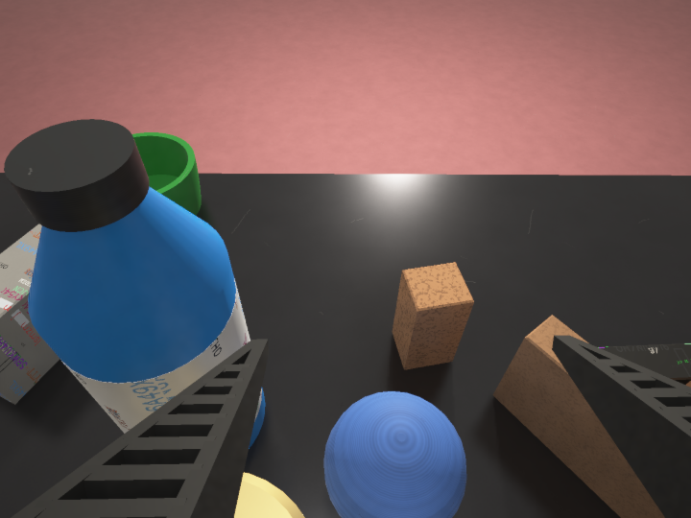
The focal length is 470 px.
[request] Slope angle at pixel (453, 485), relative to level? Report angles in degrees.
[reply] 55
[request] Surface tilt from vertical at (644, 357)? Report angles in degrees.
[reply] 90
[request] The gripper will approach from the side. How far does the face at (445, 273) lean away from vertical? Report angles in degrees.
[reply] 90
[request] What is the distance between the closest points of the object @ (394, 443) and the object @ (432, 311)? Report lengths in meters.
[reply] 0.03
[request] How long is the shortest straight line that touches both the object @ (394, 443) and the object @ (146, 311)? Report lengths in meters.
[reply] 0.04
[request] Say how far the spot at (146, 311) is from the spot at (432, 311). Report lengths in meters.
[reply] 0.12
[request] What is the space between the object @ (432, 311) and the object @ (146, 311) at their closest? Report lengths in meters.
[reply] 0.07
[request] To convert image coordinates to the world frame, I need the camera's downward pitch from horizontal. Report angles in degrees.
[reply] 48
